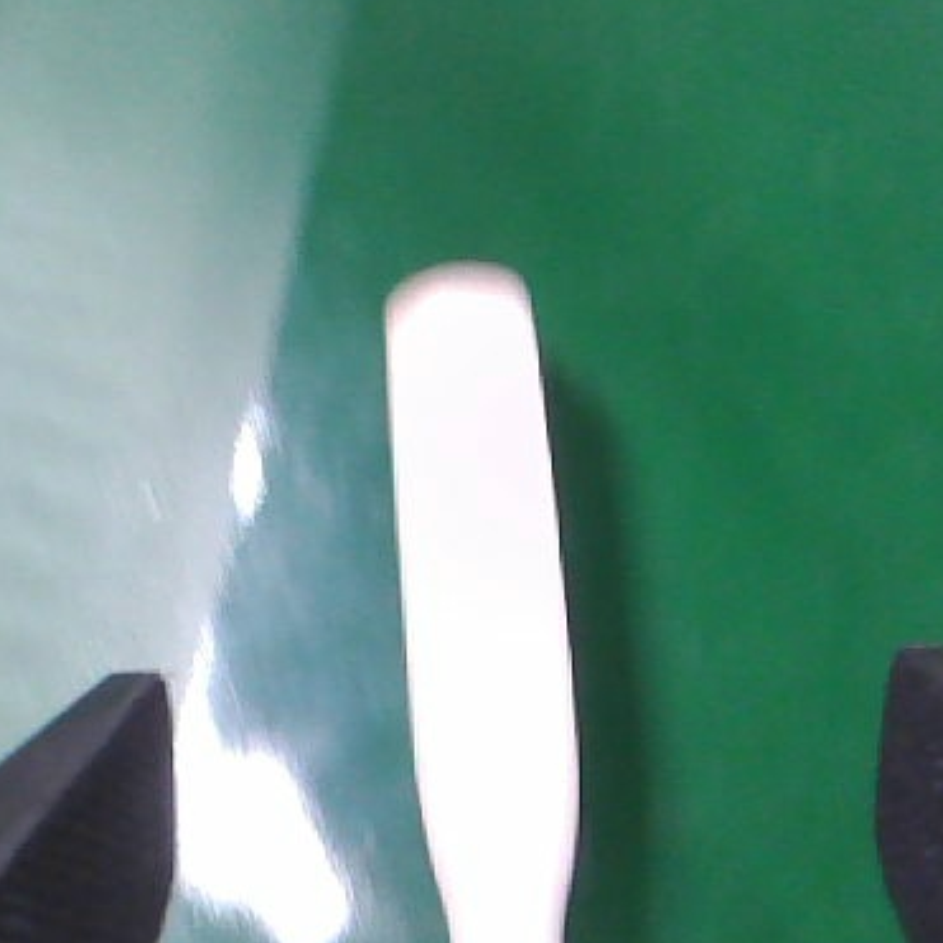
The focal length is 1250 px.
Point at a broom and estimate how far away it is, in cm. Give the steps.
Position in the image: (484, 629)
Opposite edges: (406, 683), (571, 670)
Apparent size = √((571 - 406)² + (683 - 670)²) = 166 px
Actual size ≈ 3.8 cm
Depth = focal length · actual size / apparent size = 1250 · 3.8 / 166 = 28.6 cm
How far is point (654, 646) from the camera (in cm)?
33.9
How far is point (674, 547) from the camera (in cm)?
34.8
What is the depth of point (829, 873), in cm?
31.7
